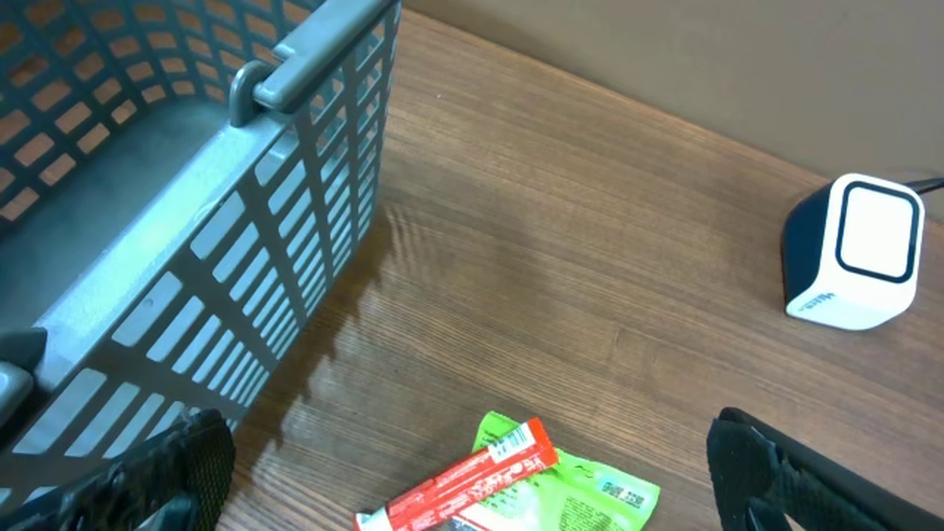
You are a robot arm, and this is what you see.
Is the red-white packet beyond where the jaws end up after a 5 inches advance along their pointing direction?
=> Yes.
In which lateral direction, left or right, does the red-white packet sit relative to the gripper?
=> right
